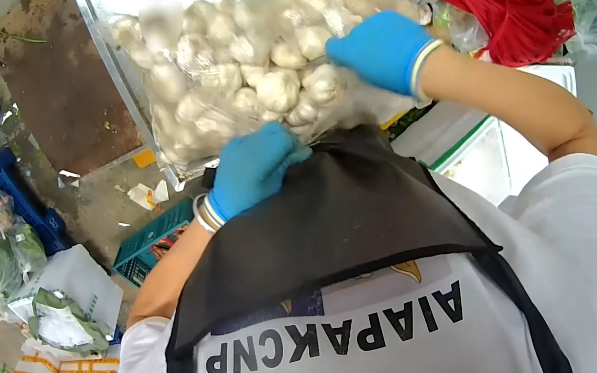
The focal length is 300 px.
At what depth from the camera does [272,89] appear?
0.367 metres

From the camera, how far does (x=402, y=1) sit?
373mm

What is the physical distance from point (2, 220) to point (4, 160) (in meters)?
0.405

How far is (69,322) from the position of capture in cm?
108.6

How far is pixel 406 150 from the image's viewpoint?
80.8 cm

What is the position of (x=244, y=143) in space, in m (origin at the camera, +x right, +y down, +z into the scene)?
(-0.055, -0.044, 0.304)

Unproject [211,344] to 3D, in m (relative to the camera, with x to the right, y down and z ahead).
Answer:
(-0.057, 0.111, 0.183)

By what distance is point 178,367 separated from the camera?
0.572 ft

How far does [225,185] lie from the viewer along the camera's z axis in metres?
0.313

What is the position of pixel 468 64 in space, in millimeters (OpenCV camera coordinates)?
(174, -118, 248)

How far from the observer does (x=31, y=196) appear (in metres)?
1.236

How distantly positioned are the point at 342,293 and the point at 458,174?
94.8 cm

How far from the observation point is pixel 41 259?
1.203 metres

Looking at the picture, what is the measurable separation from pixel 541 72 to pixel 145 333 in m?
0.996

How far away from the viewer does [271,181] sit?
0.997ft

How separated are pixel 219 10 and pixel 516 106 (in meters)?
0.393

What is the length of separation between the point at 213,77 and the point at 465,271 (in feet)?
1.144
